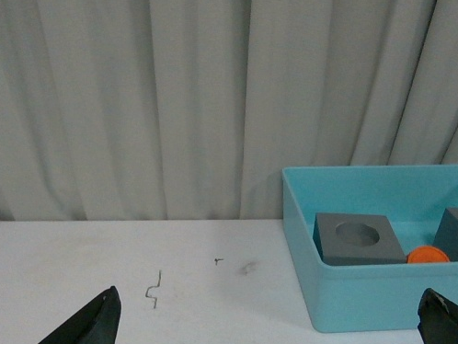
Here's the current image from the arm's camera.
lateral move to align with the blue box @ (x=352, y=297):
11.9 cm to the right.
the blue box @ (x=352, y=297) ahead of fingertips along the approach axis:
20.6 cm.
